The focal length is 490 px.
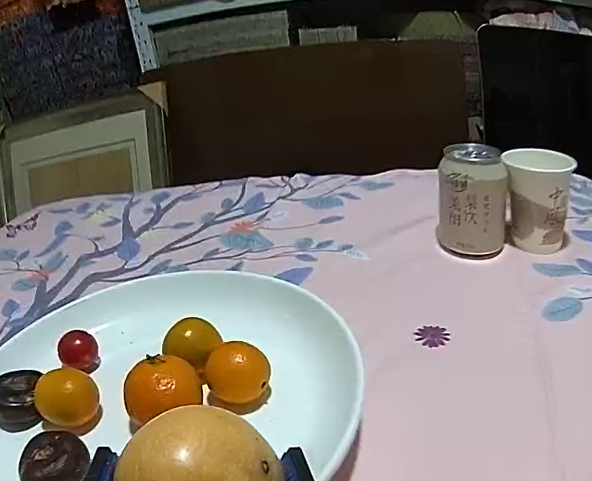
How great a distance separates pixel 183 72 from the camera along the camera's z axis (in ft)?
4.35

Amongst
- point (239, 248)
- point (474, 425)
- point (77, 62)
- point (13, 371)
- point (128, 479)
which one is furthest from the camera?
point (77, 62)

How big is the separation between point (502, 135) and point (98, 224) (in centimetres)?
98.9

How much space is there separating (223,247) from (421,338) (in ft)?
0.77

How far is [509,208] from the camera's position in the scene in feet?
1.52

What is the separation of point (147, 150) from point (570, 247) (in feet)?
3.87

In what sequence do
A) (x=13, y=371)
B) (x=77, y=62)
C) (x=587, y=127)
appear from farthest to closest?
(x=77, y=62) > (x=587, y=127) > (x=13, y=371)

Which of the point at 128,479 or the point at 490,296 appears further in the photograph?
the point at 490,296

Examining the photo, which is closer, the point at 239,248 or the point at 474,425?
the point at 474,425

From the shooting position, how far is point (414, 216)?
0.52 meters

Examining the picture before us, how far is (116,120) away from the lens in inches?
53.09

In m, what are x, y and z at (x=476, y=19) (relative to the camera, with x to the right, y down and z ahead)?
(0.527, -0.636, 1.231)

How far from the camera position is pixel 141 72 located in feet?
4.64

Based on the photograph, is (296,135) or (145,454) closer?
(145,454)

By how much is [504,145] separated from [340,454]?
1.14m

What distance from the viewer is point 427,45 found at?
3.921ft

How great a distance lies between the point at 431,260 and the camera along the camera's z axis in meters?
0.43

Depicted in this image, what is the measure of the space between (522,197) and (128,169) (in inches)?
46.76

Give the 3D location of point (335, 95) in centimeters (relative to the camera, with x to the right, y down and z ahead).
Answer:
(11.6, -38.9, 128.1)

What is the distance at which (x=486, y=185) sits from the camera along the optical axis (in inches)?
15.81

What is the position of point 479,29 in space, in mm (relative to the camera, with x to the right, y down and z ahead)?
(462, -525, 1071)

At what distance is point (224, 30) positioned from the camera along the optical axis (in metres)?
1.31

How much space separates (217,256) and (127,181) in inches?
39.88
